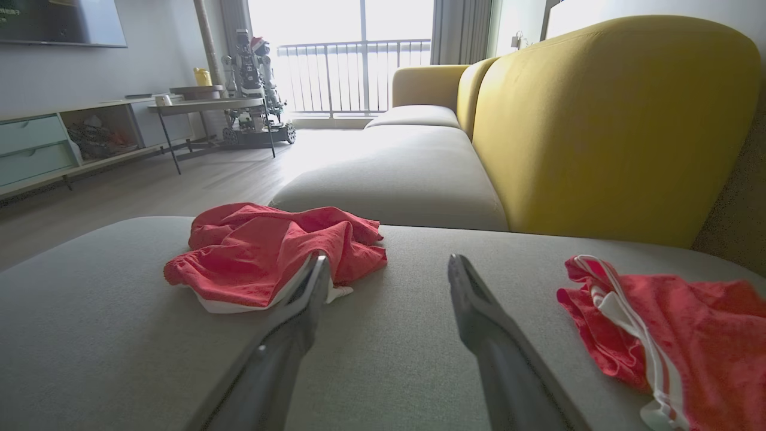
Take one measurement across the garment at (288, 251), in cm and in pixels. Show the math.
Actual span ≈ 22.9 cm
Opposite edges: (165, 265), (373, 242)
Span in the image = √((373 − 165)² + (265 − 242)²) = 209 px
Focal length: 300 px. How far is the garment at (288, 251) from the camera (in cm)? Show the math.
Depth = focal length × actual span / span in the image = 300 × 22.9 / 209 = 32.9 cm
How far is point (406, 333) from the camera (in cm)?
25.9
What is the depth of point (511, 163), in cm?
66.9
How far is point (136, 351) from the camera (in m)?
0.250
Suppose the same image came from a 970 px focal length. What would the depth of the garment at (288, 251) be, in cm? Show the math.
Depth = focal length × actual span / span in the image = 970 × 22.9 / 209 = 106.3 cm
